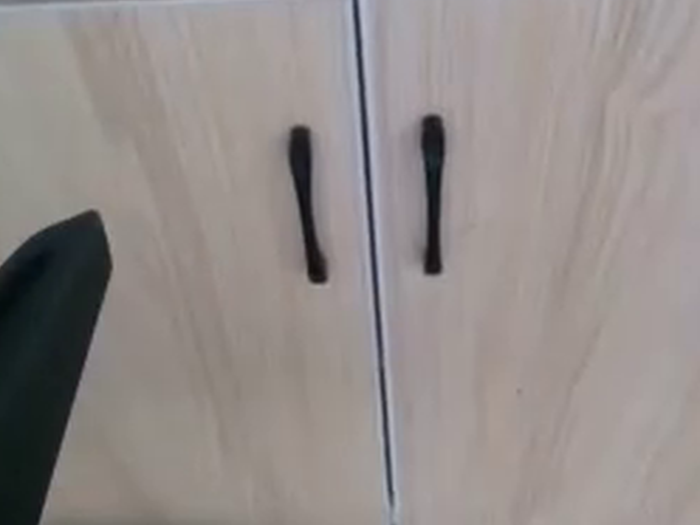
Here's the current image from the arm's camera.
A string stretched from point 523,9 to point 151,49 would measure 0.187 meters.
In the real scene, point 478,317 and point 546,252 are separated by 0.092 meters, point to point.
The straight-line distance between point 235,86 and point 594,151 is 0.214 meters.
